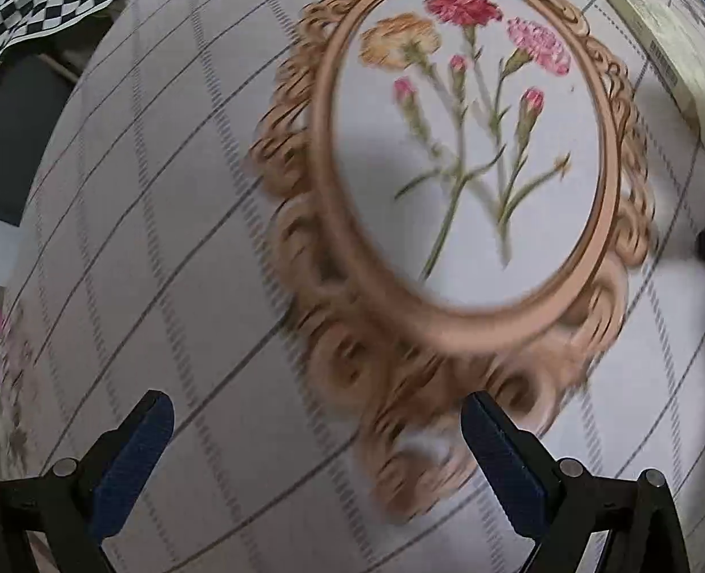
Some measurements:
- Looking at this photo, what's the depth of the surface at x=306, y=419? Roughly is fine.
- 0.13 meters
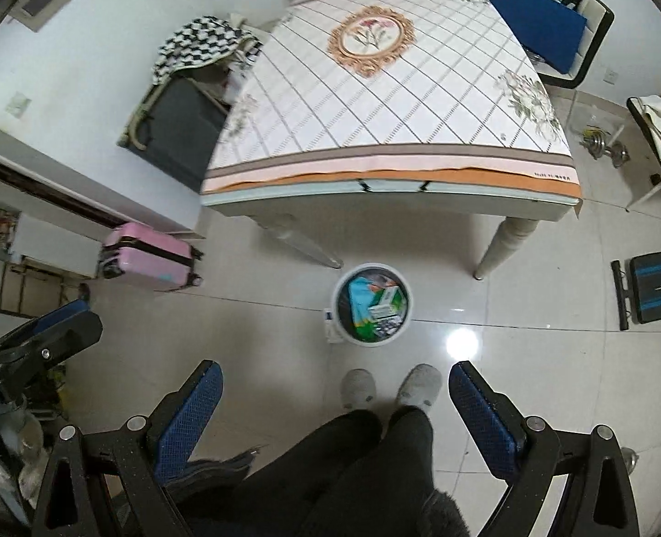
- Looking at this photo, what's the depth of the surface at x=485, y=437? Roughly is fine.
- 0.07 meters
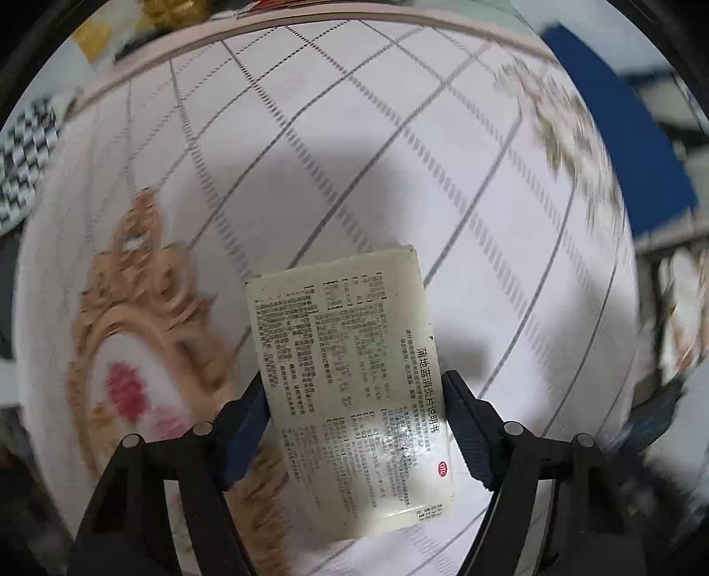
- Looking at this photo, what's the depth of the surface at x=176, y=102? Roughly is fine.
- 0.16 meters
